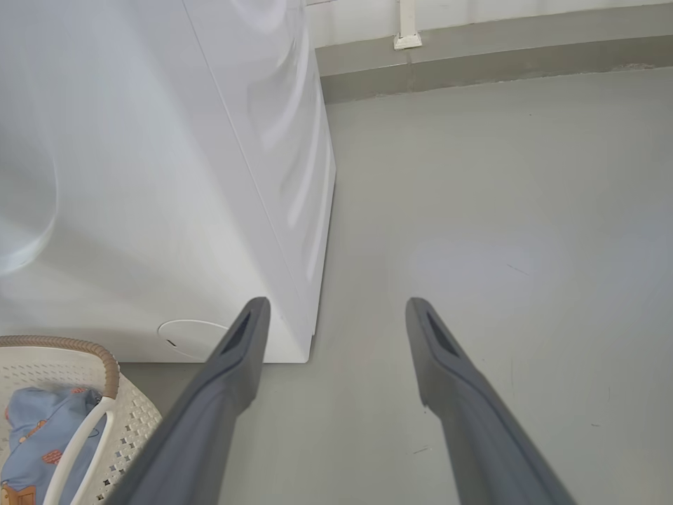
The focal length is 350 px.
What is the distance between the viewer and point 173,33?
0.562 feet

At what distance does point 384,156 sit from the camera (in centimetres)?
68.9

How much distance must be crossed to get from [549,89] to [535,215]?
16.05 inches

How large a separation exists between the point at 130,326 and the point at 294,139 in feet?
0.895

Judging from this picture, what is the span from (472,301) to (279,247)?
0.874ft

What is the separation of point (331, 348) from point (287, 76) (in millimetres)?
321

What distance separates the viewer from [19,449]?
0.343 m

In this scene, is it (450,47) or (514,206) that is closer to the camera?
(514,206)

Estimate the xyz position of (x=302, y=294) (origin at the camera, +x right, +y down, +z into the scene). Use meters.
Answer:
(-0.038, 0.047, 0.389)

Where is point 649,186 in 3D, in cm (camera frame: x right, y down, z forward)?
(47.6, -10.1, 51.8)

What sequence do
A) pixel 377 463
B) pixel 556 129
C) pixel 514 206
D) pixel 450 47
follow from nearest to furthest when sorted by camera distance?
pixel 377 463 → pixel 514 206 → pixel 556 129 → pixel 450 47

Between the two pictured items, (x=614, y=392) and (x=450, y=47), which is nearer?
(x=614, y=392)

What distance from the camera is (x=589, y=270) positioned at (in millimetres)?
445

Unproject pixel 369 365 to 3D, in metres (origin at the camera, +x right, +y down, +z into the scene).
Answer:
(0.039, 0.135, 0.414)

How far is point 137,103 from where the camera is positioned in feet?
0.566

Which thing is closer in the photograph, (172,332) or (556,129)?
(172,332)

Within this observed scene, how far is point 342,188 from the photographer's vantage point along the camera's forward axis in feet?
2.119

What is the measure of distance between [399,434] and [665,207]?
495 mm

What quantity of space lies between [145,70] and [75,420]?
0.395m

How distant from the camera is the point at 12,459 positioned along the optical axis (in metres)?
0.338

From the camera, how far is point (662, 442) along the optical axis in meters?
0.313

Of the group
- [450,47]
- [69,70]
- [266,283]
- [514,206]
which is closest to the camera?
[69,70]

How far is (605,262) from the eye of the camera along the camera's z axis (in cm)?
44.7
